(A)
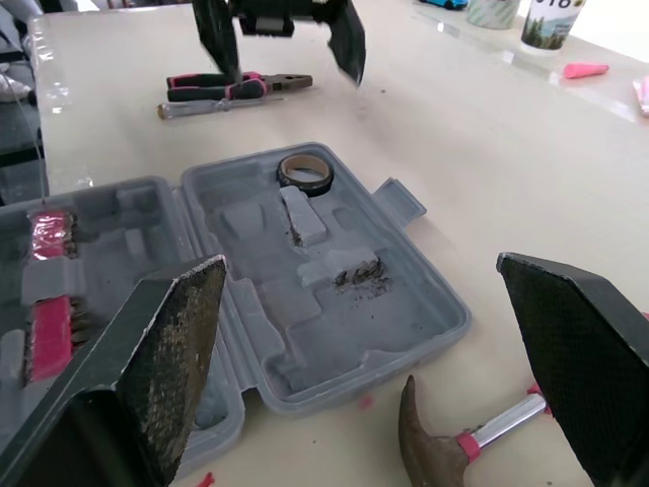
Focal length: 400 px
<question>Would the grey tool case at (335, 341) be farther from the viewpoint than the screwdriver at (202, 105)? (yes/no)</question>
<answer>No</answer>
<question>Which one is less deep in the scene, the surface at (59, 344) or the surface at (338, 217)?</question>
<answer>The surface at (59, 344)</answer>
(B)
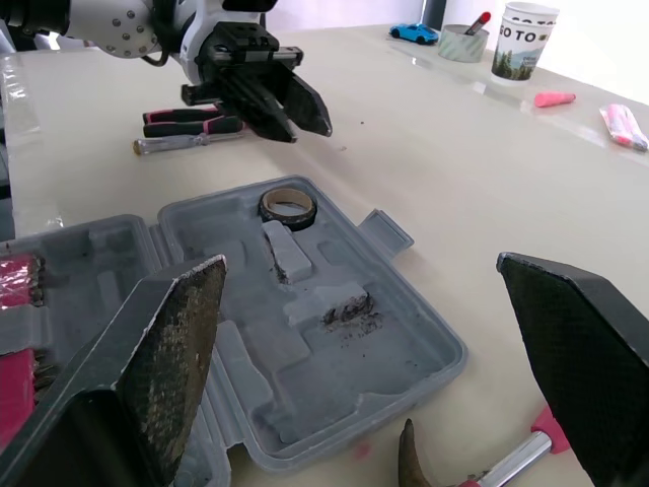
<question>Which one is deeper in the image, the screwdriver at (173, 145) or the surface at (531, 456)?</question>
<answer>The screwdriver at (173, 145)</answer>
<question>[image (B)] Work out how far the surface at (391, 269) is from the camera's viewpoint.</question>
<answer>25.4 centimeters</answer>
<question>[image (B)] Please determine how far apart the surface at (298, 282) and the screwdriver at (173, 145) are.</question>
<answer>22.5 centimeters</answer>
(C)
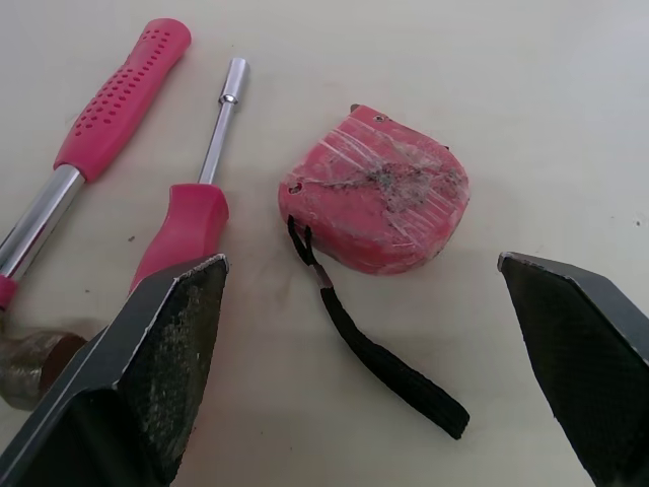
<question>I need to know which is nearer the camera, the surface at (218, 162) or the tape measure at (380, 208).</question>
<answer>The tape measure at (380, 208)</answer>
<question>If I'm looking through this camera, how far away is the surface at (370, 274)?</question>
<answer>13.3 centimeters</answer>
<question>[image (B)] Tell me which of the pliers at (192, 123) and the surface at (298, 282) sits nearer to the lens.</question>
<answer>The surface at (298, 282)</answer>
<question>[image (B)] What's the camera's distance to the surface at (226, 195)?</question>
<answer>29.8 centimeters</answer>
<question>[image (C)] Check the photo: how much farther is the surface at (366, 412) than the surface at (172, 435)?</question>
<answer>4.0 centimeters</answer>
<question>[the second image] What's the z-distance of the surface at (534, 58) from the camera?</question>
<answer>57.9 centimeters</answer>
